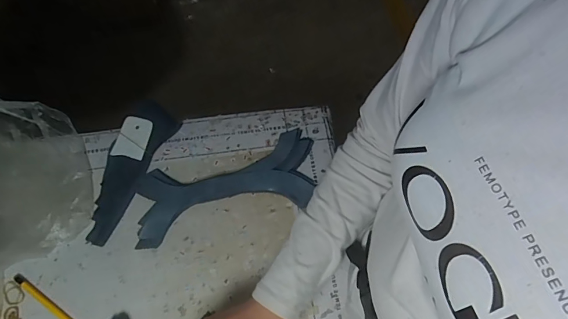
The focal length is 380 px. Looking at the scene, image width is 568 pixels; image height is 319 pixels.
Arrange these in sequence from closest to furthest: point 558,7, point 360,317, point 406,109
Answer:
point 558,7 < point 406,109 < point 360,317

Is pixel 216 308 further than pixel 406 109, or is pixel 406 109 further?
pixel 216 308

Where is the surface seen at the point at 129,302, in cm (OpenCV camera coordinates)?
(-19.6, 18.2, 48.2)

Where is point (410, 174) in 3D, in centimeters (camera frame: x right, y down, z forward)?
(7.8, 0.9, 23.2)

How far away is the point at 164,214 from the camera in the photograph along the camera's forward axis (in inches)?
20.61

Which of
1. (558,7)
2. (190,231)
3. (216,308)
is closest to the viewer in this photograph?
(558,7)

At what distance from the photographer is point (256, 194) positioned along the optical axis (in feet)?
1.77

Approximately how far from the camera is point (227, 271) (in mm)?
491

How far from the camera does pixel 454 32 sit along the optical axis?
238 millimetres

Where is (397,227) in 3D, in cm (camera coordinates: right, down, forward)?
(10.0, 5.9, 33.3)

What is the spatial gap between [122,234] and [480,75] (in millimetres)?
483

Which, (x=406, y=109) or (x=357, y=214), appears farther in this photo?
(x=357, y=214)

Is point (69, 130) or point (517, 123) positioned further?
point (69, 130)

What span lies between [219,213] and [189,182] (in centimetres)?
6.9

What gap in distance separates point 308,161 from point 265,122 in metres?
0.10

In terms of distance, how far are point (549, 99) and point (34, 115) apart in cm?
64.4

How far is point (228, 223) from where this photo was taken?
523 mm

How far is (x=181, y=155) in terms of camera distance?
1.895ft

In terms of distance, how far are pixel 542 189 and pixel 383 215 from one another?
0.21 metres

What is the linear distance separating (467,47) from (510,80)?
0.05m

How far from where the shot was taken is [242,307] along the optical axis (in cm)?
37.4

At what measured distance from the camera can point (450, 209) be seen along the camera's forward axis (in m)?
0.21

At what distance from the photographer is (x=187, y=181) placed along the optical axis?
0.56 meters
